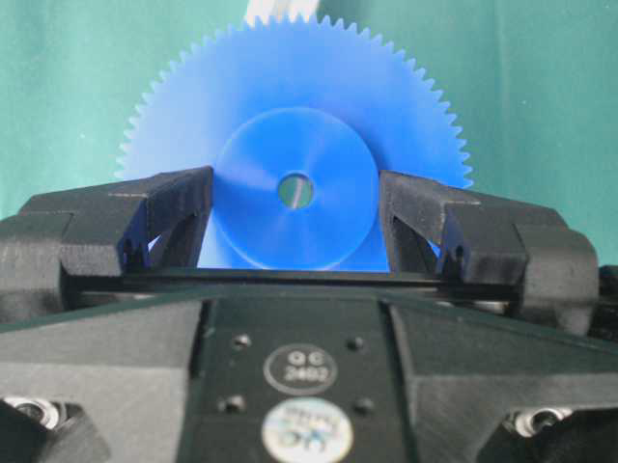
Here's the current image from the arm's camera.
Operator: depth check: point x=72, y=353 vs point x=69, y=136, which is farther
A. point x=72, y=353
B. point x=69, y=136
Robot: B.
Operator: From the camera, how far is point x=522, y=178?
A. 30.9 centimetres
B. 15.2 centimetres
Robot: A.
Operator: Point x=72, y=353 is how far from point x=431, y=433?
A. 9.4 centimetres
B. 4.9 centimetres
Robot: B.
